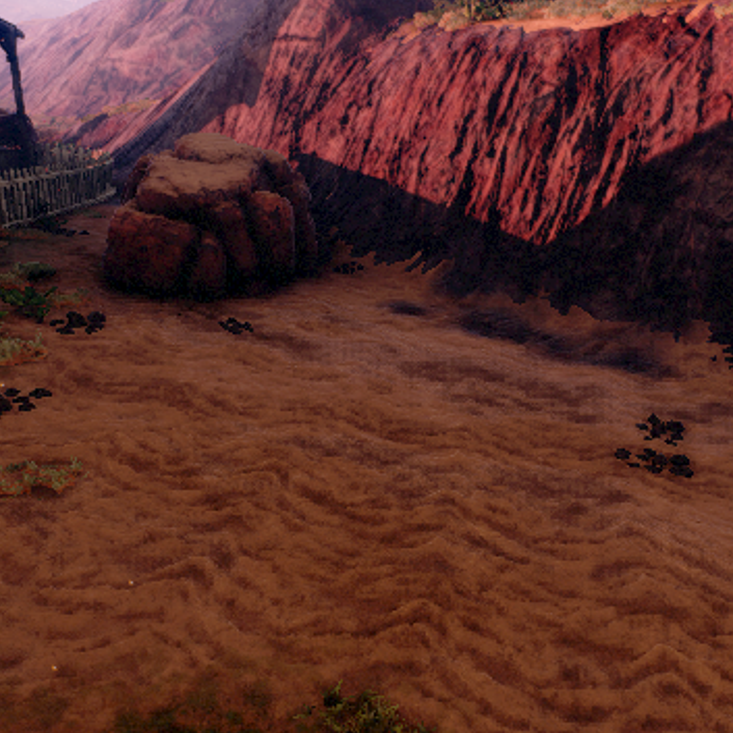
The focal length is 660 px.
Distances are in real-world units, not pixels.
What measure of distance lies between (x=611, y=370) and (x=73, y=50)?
6874 centimetres

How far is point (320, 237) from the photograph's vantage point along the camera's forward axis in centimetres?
1310

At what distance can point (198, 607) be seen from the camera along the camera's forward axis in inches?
143

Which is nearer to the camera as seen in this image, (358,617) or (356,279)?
(358,617)

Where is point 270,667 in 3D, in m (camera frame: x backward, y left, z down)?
(-3.24, 0.48, 1.55)

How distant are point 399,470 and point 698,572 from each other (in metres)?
2.33

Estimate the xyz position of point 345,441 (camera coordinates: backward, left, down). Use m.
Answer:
(-5.80, 0.17, 0.69)

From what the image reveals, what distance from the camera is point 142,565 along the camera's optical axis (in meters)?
3.99

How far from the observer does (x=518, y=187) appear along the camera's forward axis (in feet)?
40.7

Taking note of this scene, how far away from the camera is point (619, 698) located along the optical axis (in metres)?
3.14

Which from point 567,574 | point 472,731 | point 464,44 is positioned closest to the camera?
point 472,731

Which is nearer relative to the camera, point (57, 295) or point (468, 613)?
point (468, 613)

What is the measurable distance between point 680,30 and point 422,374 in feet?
27.6

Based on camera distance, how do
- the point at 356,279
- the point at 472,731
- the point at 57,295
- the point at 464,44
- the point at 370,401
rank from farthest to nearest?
1. the point at 464,44
2. the point at 356,279
3. the point at 57,295
4. the point at 370,401
5. the point at 472,731

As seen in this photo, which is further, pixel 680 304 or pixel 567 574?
pixel 680 304

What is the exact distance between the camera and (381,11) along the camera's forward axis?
1897cm

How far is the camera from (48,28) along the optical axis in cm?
7688

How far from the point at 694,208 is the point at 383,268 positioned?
5.27 meters

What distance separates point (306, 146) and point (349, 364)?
10579 millimetres

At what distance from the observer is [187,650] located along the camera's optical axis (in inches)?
131

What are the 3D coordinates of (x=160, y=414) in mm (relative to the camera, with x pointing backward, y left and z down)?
(-6056, 1820, 470)

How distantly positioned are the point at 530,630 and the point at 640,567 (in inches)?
46.0

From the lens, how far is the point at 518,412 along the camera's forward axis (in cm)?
685
